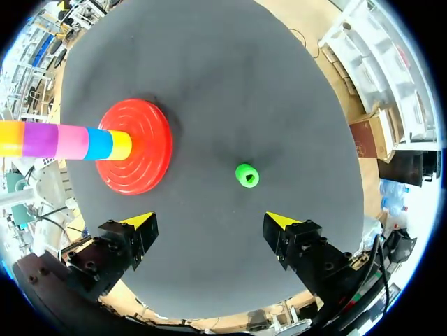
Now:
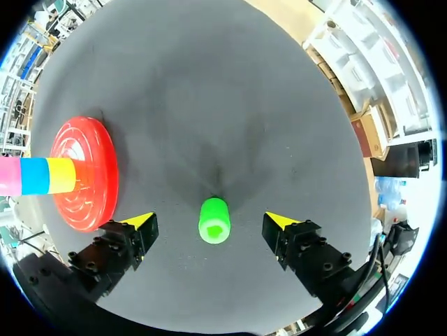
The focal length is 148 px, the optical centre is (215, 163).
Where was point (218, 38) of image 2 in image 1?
[251, 50]
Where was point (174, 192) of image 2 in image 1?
[219, 159]
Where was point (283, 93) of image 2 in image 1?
[296, 97]
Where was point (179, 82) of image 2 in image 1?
[223, 82]
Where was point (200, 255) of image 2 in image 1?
[231, 209]
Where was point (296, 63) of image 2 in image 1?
[308, 74]
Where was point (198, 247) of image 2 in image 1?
[231, 202]
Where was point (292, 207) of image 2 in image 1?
[298, 177]
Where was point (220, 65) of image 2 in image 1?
[253, 72]
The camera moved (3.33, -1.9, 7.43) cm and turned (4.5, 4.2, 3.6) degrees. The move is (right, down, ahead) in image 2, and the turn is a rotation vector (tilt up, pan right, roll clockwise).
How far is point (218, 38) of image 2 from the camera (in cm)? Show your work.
Same point in image 1: (251, 50)
Lens distortion: too large to triangulate
Estimated depth: about 15.5 cm
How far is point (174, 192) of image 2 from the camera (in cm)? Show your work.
Same point in image 1: (219, 159)
Lens distortion: small
With the camera's turn undone = (219, 159) rotated by (-4.5, -4.2, -3.6) degrees = (208, 171)
Shift in x = 208 - 174 = 34 px
Pixels from centre = 208 - 215 = -7 px
Depth = (focal length * move right - pixels from centre * move ahead) / shift = (148 * 3.33 - (-7) * 7.43) / 34 = (492.84 - (-52.01)) / 34 = 544.85 / 34 = 16.0 cm
